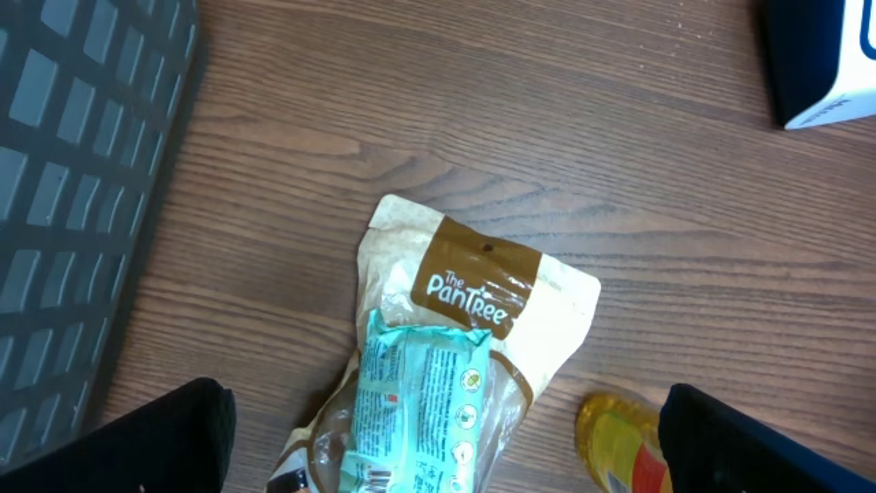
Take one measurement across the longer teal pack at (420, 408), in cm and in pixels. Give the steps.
Physical size ~ 7.2 cm
Opposite edges: (355, 400), (484, 417)
Size in pixels = sqrt((484 - 355)**2 + (417 - 400)**2) = 130 px
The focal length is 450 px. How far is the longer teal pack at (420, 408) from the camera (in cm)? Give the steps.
Distance = focal length * physical size / size in pixels = 450 * 7.2 / 130 = 24.9 cm
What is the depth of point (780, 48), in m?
0.32
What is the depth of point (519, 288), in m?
0.27
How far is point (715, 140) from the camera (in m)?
0.33
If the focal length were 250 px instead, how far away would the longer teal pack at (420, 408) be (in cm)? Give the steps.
Distance = focal length * physical size / size in pixels = 250 * 7.2 / 130 = 13.8 cm
